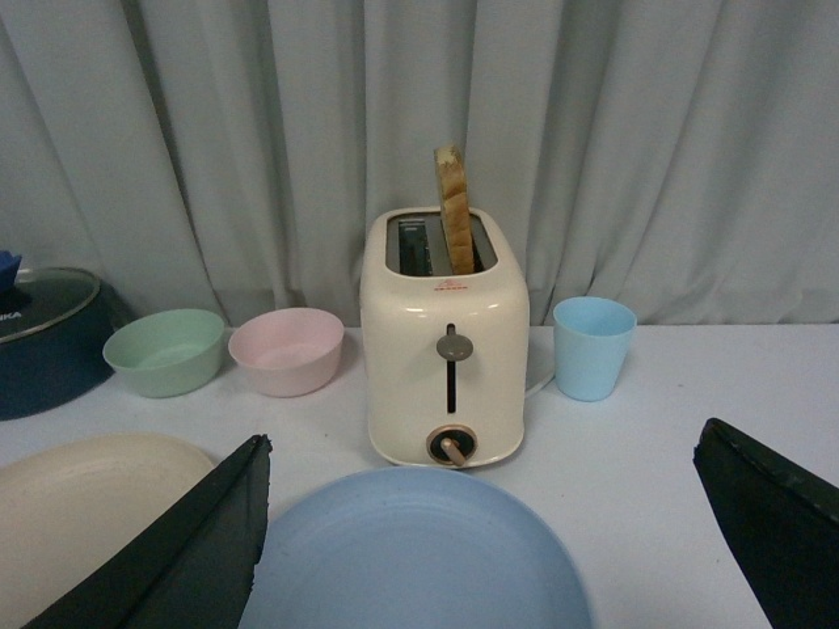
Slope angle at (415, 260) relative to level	7°
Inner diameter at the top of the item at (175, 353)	10.5 centimetres
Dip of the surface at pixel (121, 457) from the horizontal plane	39°
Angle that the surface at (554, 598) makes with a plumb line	48°
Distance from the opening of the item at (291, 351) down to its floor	4.3 centimetres
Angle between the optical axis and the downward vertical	60°
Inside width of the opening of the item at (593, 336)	6.6 centimetres
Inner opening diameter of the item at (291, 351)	10.4 centimetres
